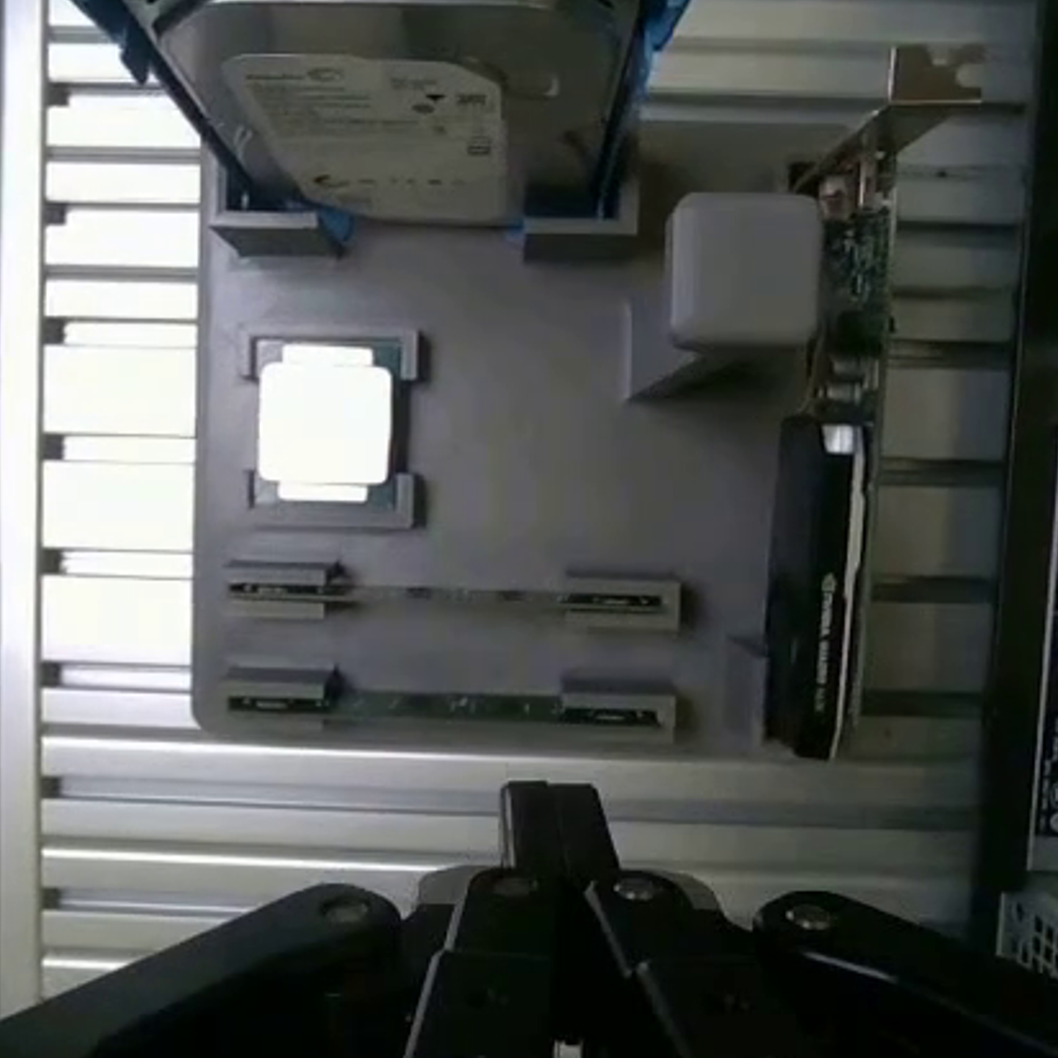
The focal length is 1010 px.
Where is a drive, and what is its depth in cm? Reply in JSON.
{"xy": [394, 98], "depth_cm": 22.8}
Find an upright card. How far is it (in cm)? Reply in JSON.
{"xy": [825, 573], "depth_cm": 26.0}
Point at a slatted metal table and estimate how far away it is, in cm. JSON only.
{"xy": [121, 805], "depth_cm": 35.5}
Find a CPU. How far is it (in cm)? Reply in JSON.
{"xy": [332, 427], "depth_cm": 32.1}
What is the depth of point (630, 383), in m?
0.329
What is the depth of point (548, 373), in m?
0.331
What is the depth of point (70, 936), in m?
0.357
